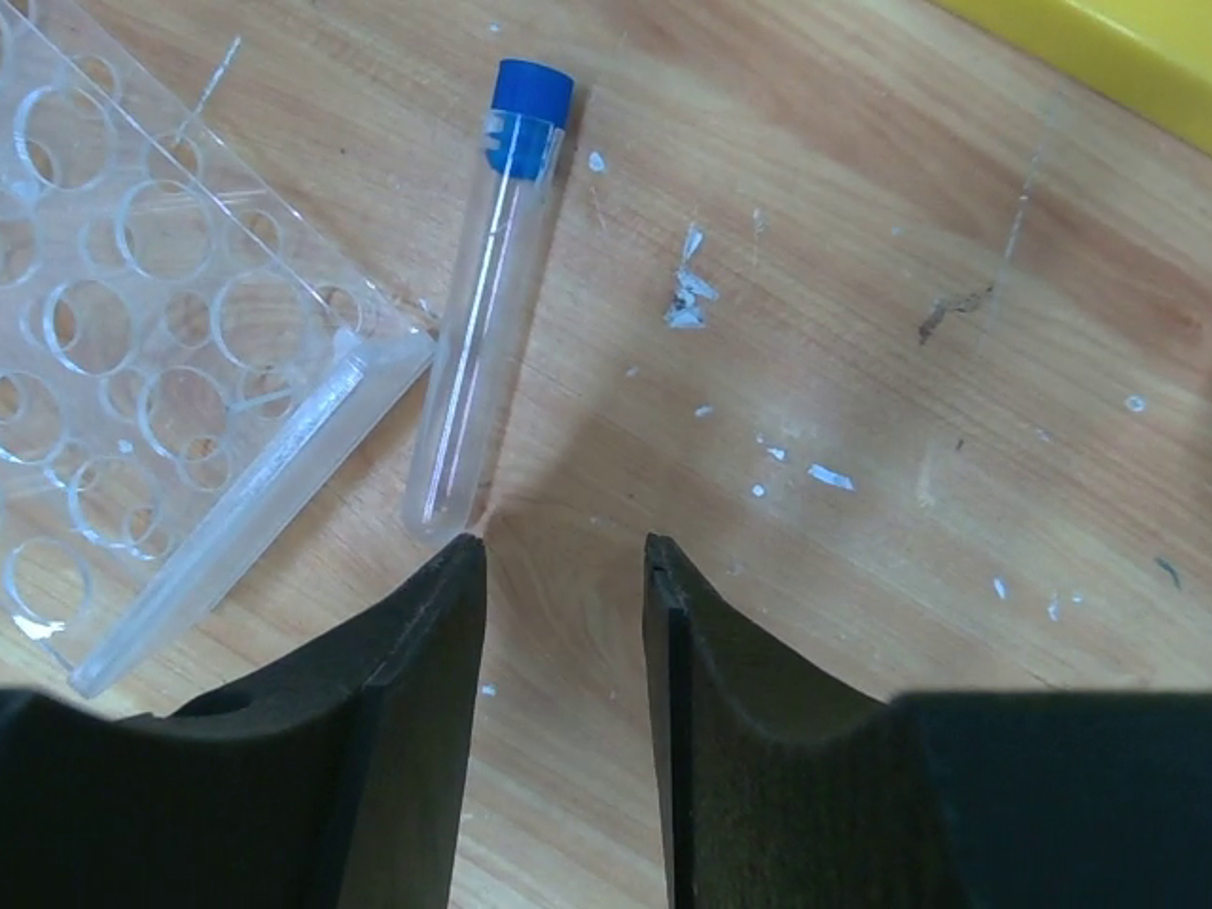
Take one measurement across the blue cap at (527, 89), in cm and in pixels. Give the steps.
Actual size ≈ 1.2 cm
Opposite edges: (497, 80), (571, 102)
Size in pixels = sqrt((571 - 497)^2 + (102 - 80)^2) = 77 px
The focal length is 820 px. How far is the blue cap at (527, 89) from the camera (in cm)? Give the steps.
Depth = focal length * actual size / size in pixels = 820 * 1.2 / 77 = 12.8 cm
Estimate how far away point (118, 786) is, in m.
0.042
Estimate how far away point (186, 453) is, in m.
0.156
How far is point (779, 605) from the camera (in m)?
0.155
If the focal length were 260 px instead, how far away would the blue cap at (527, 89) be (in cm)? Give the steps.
Depth = focal length * actual size / size in pixels = 260 * 1.2 / 77 = 4.1 cm
